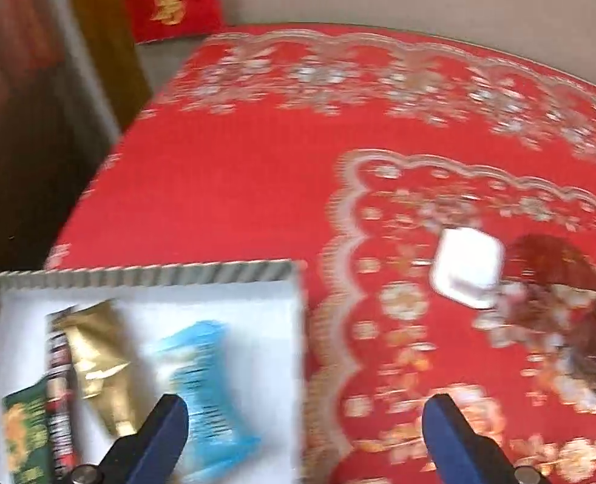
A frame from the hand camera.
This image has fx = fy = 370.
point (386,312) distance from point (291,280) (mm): 61
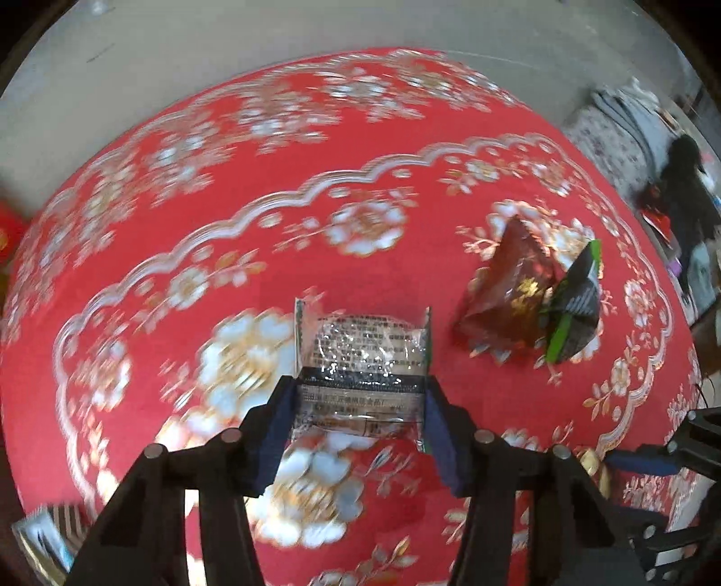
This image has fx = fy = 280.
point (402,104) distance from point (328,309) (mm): 235
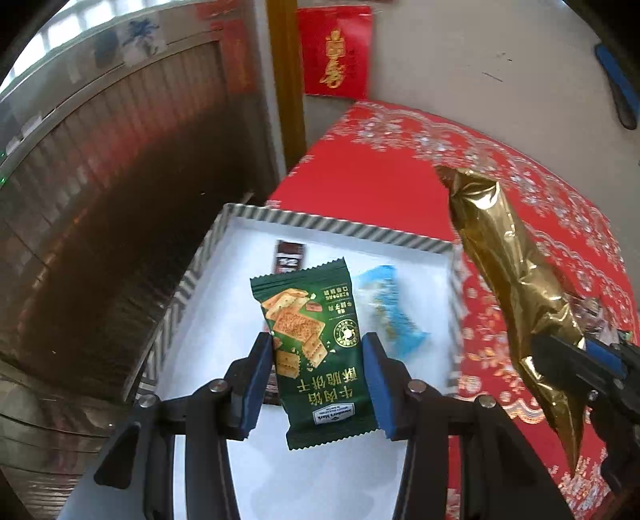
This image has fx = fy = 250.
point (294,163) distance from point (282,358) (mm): 674
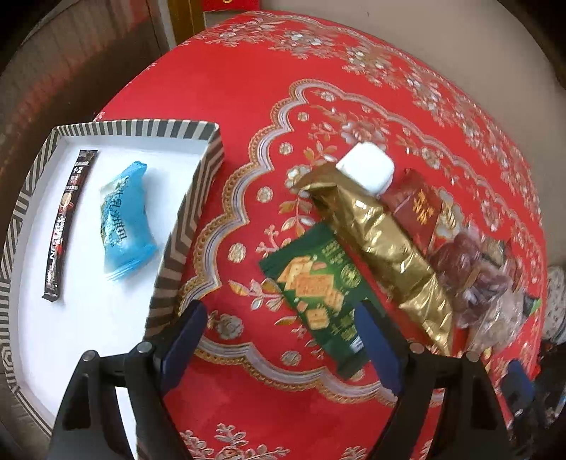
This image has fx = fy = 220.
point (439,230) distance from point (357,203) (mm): 105
